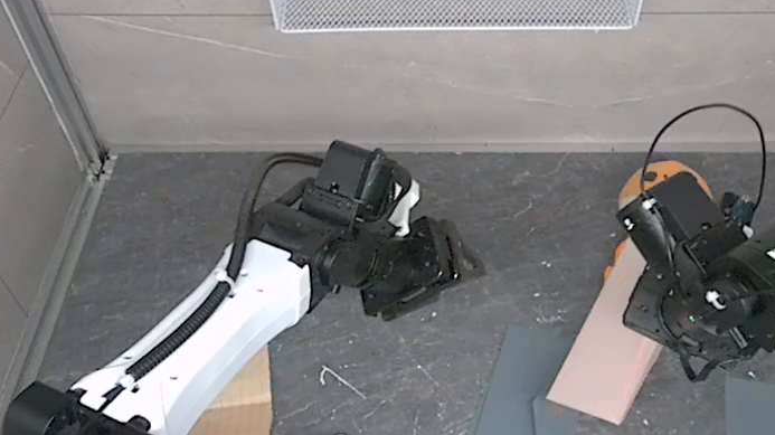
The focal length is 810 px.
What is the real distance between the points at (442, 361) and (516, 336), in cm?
10.2
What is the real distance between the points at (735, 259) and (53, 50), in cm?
95.8
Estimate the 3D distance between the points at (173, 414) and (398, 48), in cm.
75.8
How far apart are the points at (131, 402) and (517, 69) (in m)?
0.808
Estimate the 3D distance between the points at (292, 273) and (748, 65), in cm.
82.6
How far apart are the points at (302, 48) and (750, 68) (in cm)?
63.5
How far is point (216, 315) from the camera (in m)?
0.544
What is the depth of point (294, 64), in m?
1.161
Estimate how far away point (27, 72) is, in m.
1.110
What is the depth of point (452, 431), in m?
0.947
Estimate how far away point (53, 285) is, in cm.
114.3
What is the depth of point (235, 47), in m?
1.132
